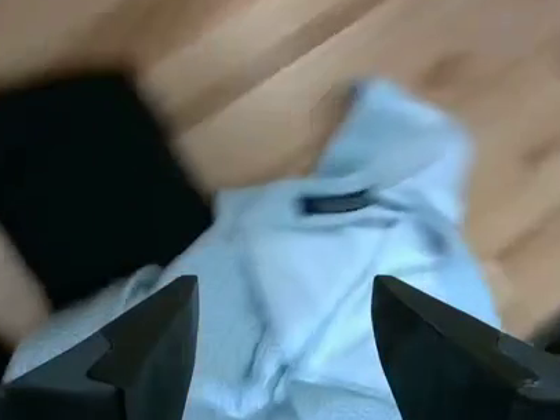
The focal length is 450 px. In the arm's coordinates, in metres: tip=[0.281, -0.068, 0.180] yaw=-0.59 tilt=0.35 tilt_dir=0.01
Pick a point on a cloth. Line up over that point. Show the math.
Cloth: pixel (291, 400)
Where the gripper would land: (183, 207)
Gap right in the image: about 0.057 m
Gap up in the image: about -0.118 m
Image right, in the arm's axes = (cos(yaw), sin(yaw)) = (cos(-0.59), sin(-0.59)) = (0.831, -0.556)
Image up, in the arm's axes = (-sin(yaw), cos(yaw)) = (0.556, 0.831)
Move = gap right * image right + gap up * image up = 0.057 * (0.831, -0.556) + (-0.118) * (0.556, 0.831) = (-0.018, -0.130) m
Goal = tip + move = (0.281, -0.068) + (-0.018, -0.130) = (0.263, -0.198) m
Distance to move = sqrt((-0.018)^2 + (-0.130)^2) = 0.131 m
Lined up before moving (within 0.02 m)? 0.131 >= 0.02, so no
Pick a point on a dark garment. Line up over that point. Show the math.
Dark garment: pixel (55, 149)
Where the gripper would land: (183, 207)
Gap right in the image: about -0.073 m
Gap up in the image: about 0.038 m
Image right, in the arm's axes = (cos(yaw), sin(yaw)) = (cos(-0.59), sin(-0.59)) = (0.831, -0.556)
Image up, in the arm's axes = (-sin(yaw), cos(yaw)) = (0.556, 0.831)
Move = gap right * image right + gap up * image up = -0.073 * (0.831, -0.556) + 0.038 * (0.556, 0.831) = (-0.040, 0.072) m
Goal = tip + move = (0.281, -0.068) + (-0.040, 0.072) = (0.241, 0.004) m
Distance to move = sqrt((-0.040)^2 + 0.072^2) = 0.082 m
Lined up before moving (within 0.02 m)? 0.082 >= 0.02, so no
